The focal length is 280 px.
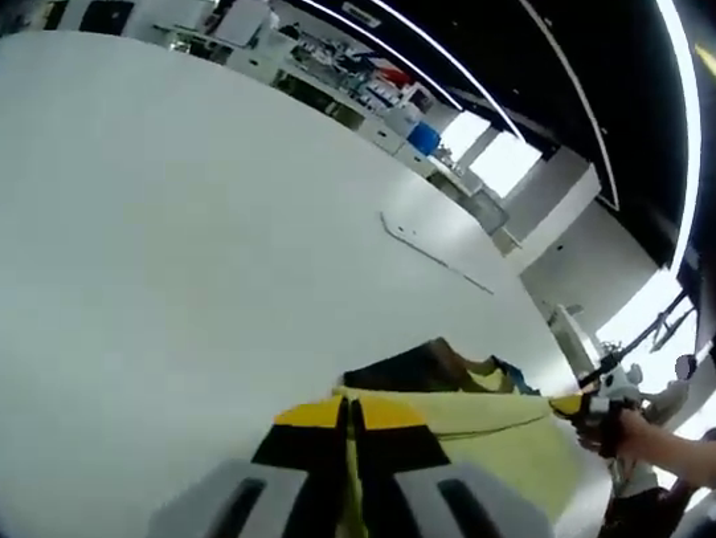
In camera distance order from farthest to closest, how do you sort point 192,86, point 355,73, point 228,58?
point 355,73 → point 228,58 → point 192,86

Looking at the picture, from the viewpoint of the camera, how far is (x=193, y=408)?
96 millimetres

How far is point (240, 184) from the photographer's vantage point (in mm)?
237

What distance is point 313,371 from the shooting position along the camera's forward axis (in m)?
0.15

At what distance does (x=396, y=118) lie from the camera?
265.9 cm

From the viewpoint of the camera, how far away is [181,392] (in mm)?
97

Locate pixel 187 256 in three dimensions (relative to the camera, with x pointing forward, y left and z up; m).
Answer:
(0.150, 0.105, 0.009)

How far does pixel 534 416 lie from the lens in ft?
0.77

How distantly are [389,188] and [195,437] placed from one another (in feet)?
1.75

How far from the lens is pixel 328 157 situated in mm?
462

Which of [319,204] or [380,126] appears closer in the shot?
[319,204]

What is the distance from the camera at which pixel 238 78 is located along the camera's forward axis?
1.883ft

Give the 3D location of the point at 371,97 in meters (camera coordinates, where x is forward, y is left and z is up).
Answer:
(4.960, -0.301, 3.522)

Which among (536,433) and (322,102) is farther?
(322,102)

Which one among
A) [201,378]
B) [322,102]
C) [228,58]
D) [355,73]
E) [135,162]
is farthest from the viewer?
[355,73]

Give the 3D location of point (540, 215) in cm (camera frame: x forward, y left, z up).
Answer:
(360.8, -283.5, 85.7)

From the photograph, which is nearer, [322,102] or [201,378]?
[201,378]

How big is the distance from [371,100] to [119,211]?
19.543 feet

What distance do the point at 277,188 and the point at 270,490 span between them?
271 millimetres

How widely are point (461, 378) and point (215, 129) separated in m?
0.39

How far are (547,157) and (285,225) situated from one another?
6.03 metres

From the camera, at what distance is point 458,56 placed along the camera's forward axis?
12.427ft

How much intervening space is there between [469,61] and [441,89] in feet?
7.03
